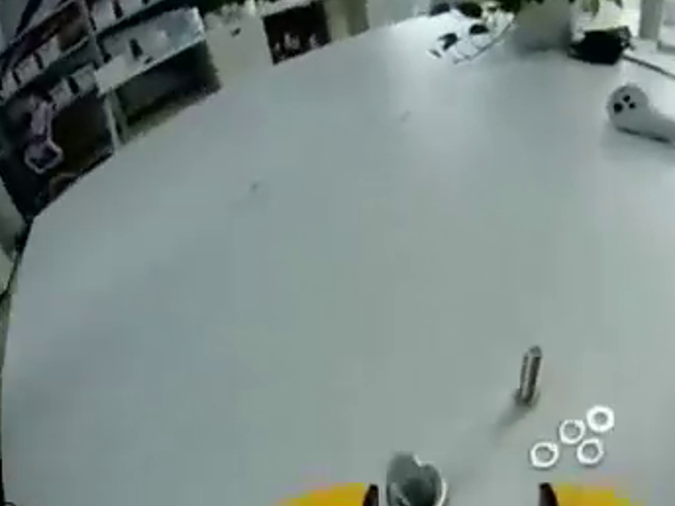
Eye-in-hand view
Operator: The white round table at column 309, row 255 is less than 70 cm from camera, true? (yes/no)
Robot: yes
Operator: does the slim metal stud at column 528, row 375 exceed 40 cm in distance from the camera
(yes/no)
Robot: no
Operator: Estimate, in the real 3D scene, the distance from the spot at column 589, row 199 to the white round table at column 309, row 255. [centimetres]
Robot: 29.7
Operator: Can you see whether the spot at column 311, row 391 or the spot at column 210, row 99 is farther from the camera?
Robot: spot at column 210, row 99
